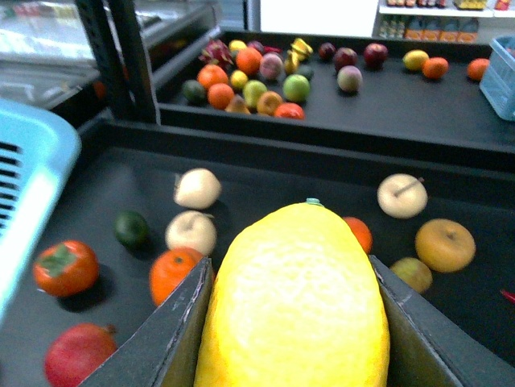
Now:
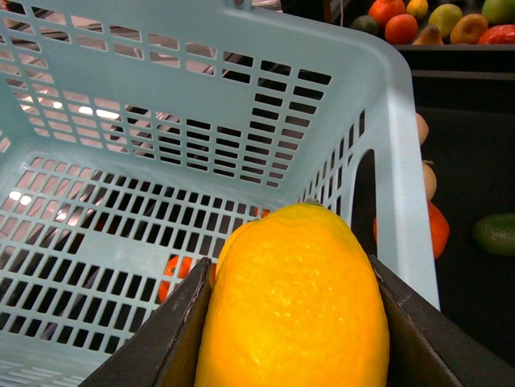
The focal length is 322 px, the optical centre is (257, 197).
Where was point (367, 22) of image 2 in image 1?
[194, 86]
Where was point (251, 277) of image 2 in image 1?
moved
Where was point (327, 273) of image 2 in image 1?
moved
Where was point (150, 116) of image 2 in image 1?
out of view
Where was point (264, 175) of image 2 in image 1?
out of view
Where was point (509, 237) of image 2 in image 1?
hidden
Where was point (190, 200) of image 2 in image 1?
out of view
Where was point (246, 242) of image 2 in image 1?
moved
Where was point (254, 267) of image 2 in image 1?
moved
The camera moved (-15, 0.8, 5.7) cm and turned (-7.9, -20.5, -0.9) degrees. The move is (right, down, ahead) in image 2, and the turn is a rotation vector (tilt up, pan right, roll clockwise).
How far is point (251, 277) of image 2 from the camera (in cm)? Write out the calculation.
Same point in image 1: it moved, so can't triangulate
Estimated depth ≈ 7.6 cm
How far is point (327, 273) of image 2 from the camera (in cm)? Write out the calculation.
Same point in image 1: it moved, so can't triangulate
Estimated depth ≈ 7.6 cm
